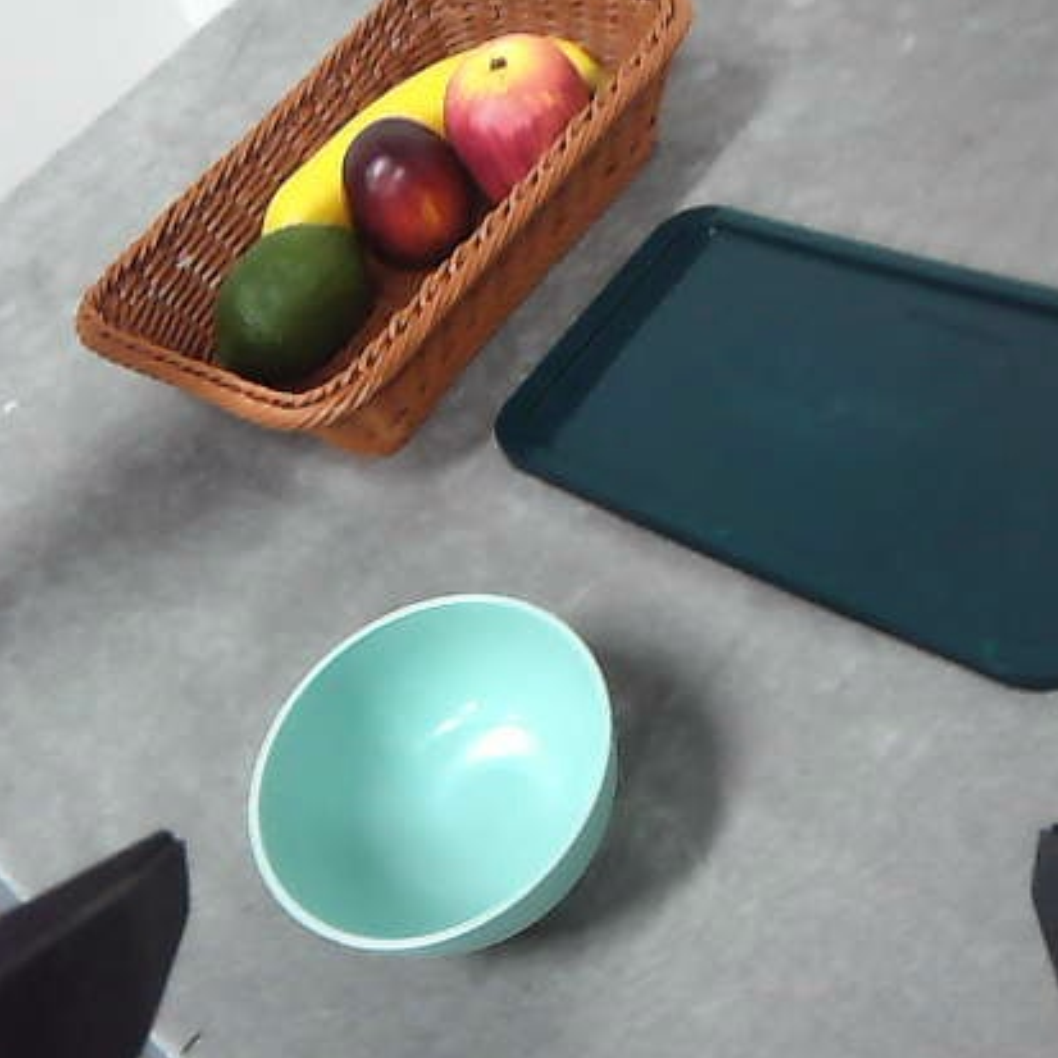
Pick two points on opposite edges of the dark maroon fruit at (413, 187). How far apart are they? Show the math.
Real size: about 5.8 cm
Edge pixels: (357, 227), (458, 156)
Apparent size = sqrt((458 - 357)^2 + (227 - 156)^2) = 123 px
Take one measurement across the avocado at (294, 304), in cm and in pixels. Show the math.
Real size: about 5.9 cm
Edge pixels: (243, 253), (339, 349)
Apparent size = sqrt((339 - 243)^2 + (349 - 253)^2) = 136 px
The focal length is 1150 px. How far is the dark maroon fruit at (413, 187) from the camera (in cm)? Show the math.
Depth = focal length * real size / apparent size = 1150 * 5.8 / 123 = 54.2 cm
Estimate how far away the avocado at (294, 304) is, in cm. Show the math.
Depth = focal length * real size / apparent size = 1150 * 5.9 / 136 = 49.9 cm
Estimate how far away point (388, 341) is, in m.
0.474
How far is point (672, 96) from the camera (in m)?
0.620
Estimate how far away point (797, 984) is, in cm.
34.6
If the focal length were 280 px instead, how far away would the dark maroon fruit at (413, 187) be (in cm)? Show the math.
Depth = focal length * real size / apparent size = 280 * 5.8 / 123 = 13.2 cm
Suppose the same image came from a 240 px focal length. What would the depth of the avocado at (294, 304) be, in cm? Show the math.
Depth = focal length * real size / apparent size = 240 * 5.9 / 136 = 10.4 cm
